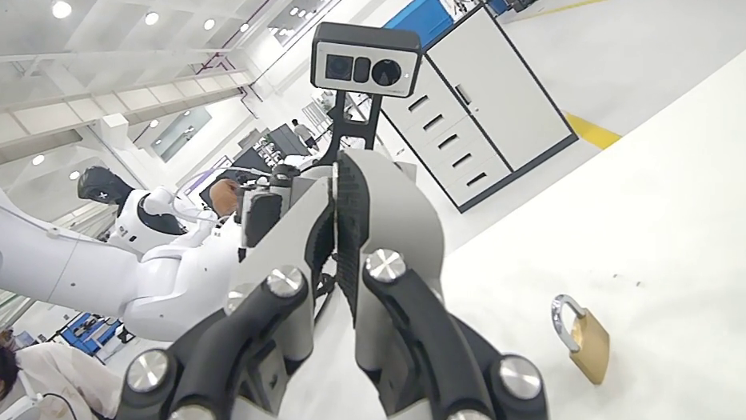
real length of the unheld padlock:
65 millimetres.
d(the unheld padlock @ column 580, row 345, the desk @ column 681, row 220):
161 millimetres.
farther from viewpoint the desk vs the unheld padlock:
The desk.
